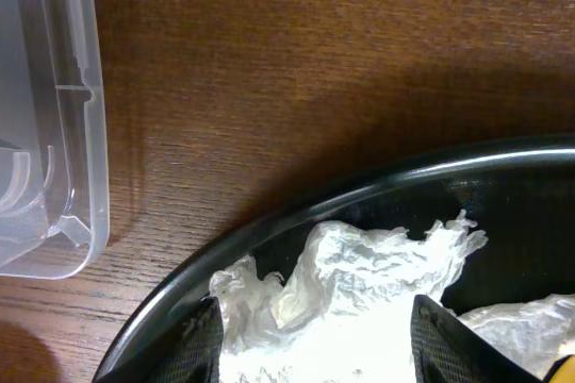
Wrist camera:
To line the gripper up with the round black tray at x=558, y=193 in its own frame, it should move 7.7 centimeters to the right and 2.4 centimeters up.
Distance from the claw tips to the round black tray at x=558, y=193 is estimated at 8.5 centimeters.
